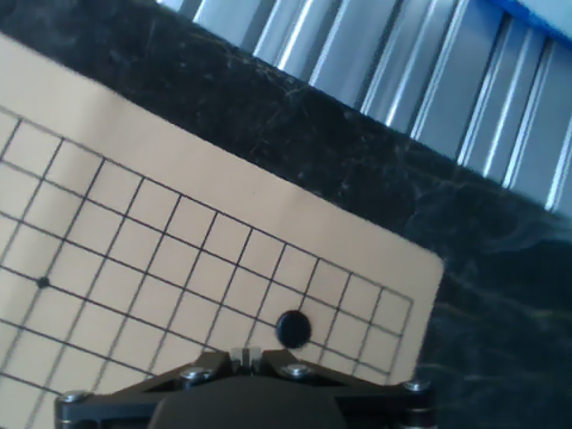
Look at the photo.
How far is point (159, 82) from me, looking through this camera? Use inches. That's 11.7 inches.
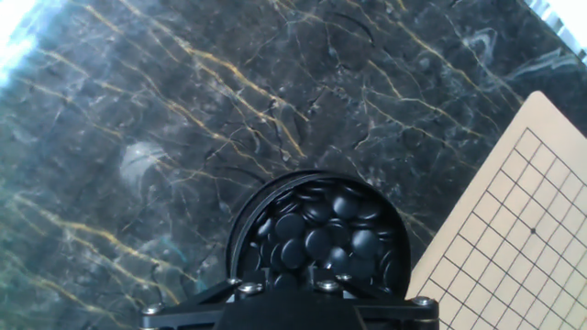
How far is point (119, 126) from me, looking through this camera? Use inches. That's 11.3 inches.
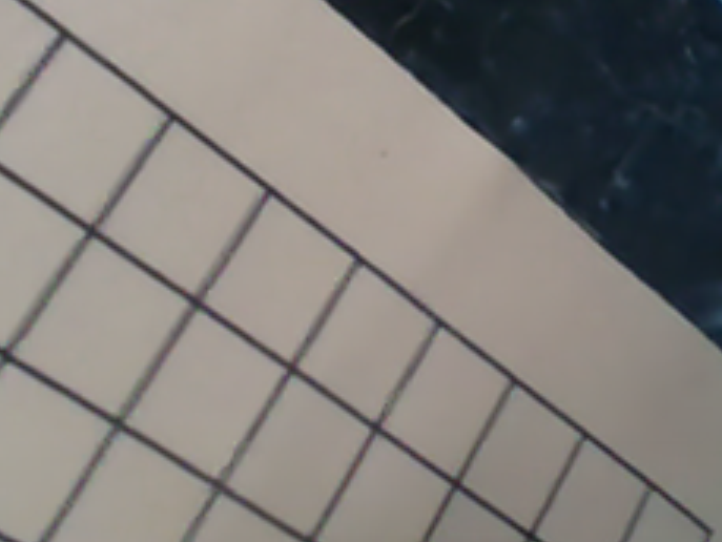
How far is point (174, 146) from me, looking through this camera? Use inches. That's 9.6 inches.
